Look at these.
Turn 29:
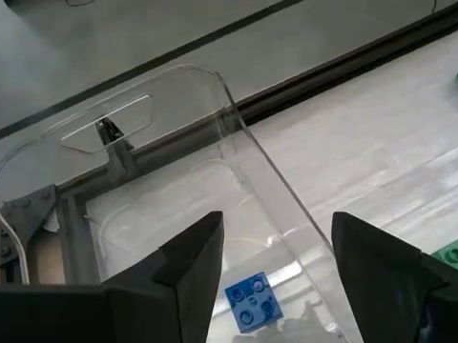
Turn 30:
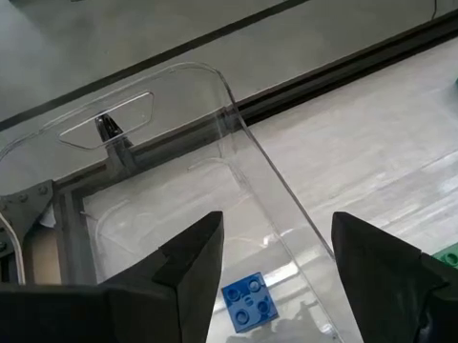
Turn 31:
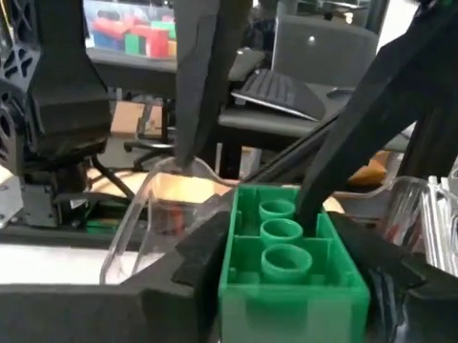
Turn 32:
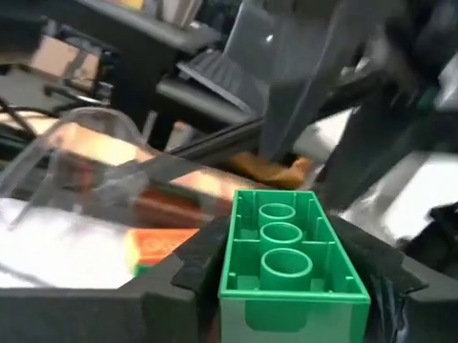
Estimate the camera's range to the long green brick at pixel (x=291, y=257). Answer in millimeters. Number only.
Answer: 79
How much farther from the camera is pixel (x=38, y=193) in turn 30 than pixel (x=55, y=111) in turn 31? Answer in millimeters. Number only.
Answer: 56
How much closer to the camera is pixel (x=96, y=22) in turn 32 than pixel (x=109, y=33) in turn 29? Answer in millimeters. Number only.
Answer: 1606
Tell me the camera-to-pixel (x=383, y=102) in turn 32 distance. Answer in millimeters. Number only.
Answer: 181
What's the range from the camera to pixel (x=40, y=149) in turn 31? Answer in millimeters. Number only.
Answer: 255
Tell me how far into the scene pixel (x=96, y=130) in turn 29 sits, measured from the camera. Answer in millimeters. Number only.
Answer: 304
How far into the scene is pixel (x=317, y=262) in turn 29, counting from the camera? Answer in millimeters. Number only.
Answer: 246
